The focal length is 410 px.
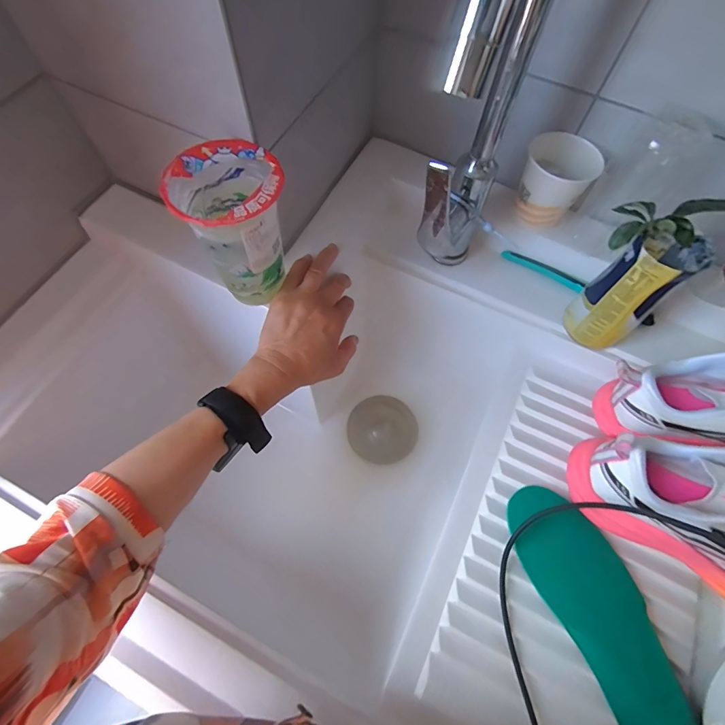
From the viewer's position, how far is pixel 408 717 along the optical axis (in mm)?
338

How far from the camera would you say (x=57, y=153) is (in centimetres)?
41.7

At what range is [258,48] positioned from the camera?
293 mm

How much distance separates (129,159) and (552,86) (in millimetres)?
475

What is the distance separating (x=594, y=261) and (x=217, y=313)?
0.472 metres

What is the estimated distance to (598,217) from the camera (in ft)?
1.469

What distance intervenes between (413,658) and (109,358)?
44.5 centimetres

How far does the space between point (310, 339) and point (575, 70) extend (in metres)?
0.366

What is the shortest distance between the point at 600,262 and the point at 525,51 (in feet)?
0.783

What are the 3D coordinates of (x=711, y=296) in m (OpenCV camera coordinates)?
(0.402, -0.076, 0.468)

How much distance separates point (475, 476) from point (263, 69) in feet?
1.377

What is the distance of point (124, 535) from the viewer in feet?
0.947

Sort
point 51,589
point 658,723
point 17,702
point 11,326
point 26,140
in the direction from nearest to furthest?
point 17,702
point 51,589
point 658,723
point 26,140
point 11,326

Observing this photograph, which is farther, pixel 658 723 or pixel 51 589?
pixel 658 723

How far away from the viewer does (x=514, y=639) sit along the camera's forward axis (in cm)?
36.4

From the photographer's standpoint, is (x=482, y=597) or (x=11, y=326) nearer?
(x=482, y=597)

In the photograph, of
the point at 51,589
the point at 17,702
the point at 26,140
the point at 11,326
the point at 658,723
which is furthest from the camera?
the point at 11,326

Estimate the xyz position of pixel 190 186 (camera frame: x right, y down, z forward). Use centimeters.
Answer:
(-14.5, -14.8, 34.1)

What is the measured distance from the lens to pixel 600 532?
408mm

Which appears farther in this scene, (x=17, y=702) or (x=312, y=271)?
(x=312, y=271)

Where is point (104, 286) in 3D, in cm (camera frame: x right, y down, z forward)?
(-30.0, -8.8, 47.1)

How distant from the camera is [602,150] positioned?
0.424m

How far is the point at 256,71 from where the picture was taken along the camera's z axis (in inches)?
12.00
